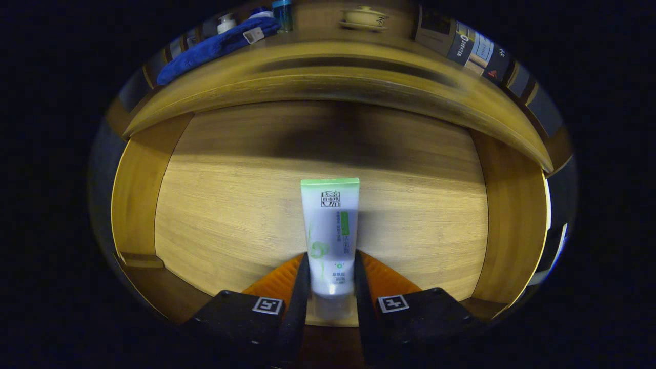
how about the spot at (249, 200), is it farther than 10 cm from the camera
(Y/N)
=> Y
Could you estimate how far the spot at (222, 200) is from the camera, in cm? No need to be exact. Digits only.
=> 15
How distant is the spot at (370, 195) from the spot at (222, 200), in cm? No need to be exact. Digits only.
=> 16
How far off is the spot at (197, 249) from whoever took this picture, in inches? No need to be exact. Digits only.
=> 5
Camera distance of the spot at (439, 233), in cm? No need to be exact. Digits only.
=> 15
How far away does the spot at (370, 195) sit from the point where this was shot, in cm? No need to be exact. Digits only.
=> 16
